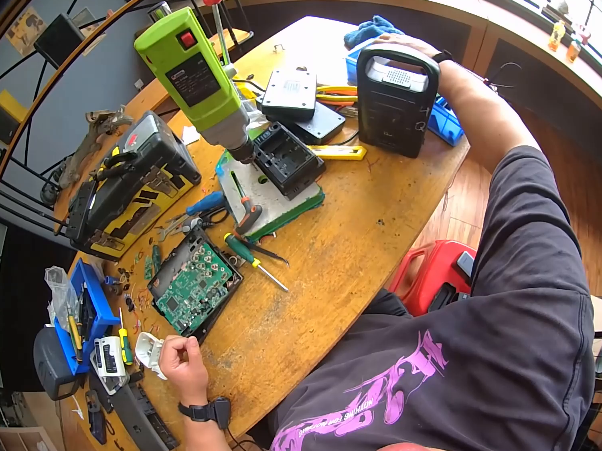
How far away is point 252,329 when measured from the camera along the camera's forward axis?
431 mm

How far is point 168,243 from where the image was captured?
21.08 inches

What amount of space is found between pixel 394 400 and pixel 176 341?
35.1cm

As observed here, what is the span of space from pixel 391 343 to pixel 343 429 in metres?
0.19

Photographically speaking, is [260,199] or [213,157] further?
[213,157]

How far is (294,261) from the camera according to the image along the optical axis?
458 millimetres

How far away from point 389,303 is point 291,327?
11.00 inches

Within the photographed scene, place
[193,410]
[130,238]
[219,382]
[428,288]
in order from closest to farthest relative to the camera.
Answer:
[193,410] → [219,382] → [130,238] → [428,288]

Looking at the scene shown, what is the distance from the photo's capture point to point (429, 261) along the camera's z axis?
69.1cm

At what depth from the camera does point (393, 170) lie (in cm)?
47.4

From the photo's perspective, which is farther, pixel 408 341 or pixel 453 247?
pixel 453 247

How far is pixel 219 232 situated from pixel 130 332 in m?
0.38

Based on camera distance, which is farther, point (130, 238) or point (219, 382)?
point (130, 238)

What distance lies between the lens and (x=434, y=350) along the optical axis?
0.24m

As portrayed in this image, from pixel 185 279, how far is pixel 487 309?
487 millimetres

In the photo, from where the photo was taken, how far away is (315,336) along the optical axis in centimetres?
40.9

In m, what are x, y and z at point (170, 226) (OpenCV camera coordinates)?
(-0.317, 0.002, 0.541)

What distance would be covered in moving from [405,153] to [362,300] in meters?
0.31

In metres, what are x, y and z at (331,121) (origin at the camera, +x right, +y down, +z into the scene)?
(0.065, -0.224, 0.493)

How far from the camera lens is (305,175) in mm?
441

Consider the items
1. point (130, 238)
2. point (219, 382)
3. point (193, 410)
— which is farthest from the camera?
point (130, 238)

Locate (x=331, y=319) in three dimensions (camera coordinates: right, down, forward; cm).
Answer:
(5.4, 16.6, 41.4)

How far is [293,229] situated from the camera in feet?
1.56
